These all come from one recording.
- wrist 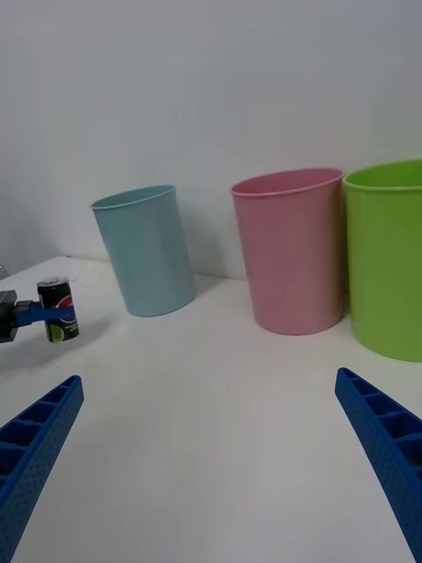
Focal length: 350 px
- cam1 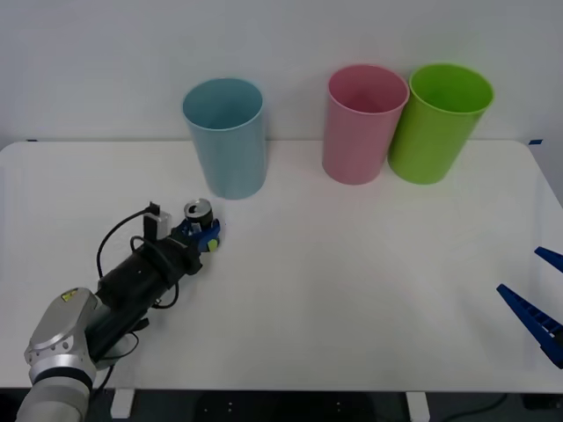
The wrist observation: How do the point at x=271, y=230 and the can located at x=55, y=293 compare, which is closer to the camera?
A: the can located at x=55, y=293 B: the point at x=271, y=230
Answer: B
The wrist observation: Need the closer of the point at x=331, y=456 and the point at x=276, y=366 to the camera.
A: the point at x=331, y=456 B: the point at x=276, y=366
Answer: A
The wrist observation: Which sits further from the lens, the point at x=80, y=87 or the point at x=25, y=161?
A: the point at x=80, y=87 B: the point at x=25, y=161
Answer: B
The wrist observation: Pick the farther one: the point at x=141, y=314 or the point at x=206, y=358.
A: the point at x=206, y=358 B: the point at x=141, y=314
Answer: B
